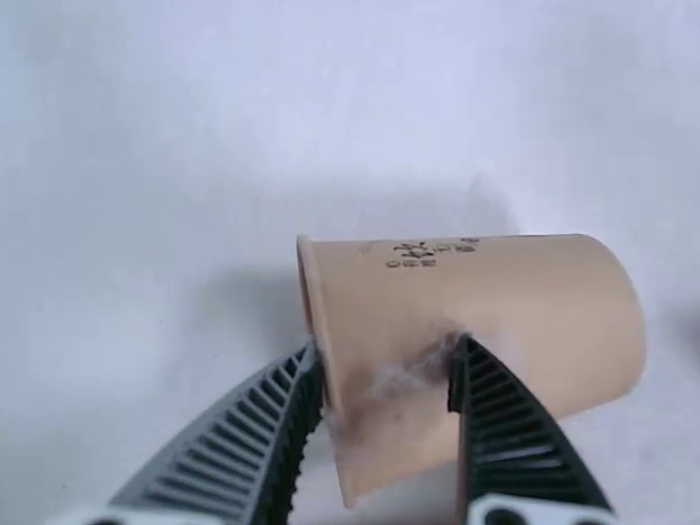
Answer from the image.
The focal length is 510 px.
So how far away from us is the surface at (76, 401) in this picture? Answer: 16.9cm
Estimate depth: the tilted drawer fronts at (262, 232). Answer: not in frame
Give a pixel on the cup, and its distance along the optical axis in centimeters. Answer: (496, 299), 13.5cm
As seen in the photo, which lies farther from the camera: the surface at (482, 187) or the surface at (272, 468)? Answer: the surface at (482, 187)
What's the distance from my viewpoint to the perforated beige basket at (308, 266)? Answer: not in this picture
